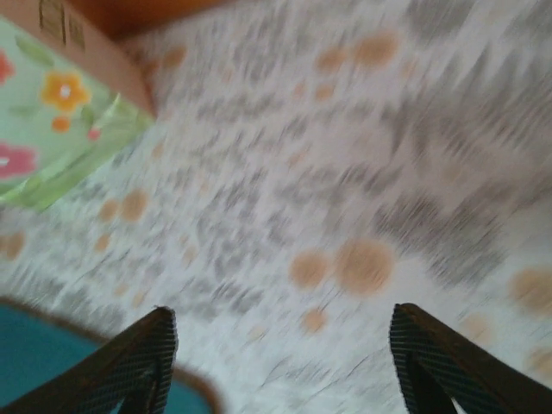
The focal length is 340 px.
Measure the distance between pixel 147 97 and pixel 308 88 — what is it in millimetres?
218

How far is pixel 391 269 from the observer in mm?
233

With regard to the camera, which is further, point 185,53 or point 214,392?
point 185,53

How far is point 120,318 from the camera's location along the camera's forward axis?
1.064 feet

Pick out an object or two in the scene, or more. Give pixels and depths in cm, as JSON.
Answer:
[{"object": "paper bag", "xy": [48, 147], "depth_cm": 35.2}]

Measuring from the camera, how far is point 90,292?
35.4cm

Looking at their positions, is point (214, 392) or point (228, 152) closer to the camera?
point (214, 392)

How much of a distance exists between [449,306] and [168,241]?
0.248 meters

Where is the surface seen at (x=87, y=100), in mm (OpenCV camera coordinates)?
(-193, -112, 339)

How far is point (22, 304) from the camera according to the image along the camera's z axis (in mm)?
399

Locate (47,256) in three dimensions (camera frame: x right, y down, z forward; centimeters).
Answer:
(-28.1, 5.7, 40.8)

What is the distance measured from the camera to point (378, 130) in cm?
27.2

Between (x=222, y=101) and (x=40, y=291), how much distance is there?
1.014 feet

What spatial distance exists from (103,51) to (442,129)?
36.3 cm

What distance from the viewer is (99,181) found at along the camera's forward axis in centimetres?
41.2

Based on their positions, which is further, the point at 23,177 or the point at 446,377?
the point at 23,177

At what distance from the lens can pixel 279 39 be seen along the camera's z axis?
1.174ft

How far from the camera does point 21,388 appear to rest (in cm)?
34.5
